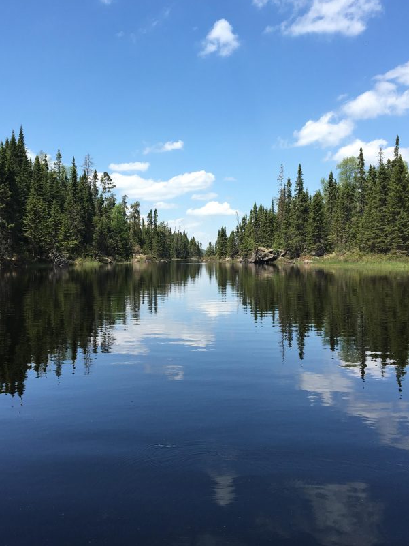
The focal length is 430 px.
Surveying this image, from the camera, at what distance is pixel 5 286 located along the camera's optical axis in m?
41.4

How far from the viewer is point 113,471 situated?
7405mm

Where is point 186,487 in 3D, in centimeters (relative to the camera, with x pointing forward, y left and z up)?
(690, 28, -336)

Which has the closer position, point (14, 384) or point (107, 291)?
point (14, 384)

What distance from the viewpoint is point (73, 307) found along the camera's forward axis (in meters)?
28.7

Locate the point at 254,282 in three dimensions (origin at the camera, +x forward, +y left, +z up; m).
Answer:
(56.18, -6.44, -1.24)

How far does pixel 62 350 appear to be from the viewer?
16748mm

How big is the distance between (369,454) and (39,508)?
19.0 ft

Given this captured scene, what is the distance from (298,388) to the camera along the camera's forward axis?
12.4 meters

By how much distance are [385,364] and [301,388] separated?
437 cm

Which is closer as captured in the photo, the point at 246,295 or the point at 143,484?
the point at 143,484

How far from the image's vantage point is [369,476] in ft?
24.3

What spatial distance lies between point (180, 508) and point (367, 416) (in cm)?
565

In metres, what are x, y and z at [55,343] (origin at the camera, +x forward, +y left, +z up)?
(17.71, 6.14, -2.91)

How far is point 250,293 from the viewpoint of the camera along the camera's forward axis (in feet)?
137

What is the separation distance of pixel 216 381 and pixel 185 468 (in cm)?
559

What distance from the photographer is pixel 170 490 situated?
269 inches

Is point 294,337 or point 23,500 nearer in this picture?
point 23,500

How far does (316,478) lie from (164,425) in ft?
11.3

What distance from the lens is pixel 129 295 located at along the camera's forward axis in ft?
129

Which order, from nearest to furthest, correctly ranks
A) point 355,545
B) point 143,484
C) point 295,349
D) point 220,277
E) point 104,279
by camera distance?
point 355,545 < point 143,484 < point 295,349 < point 104,279 < point 220,277

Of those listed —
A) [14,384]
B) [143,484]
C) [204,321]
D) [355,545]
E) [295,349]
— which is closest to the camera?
[355,545]

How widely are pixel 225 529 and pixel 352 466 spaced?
299cm
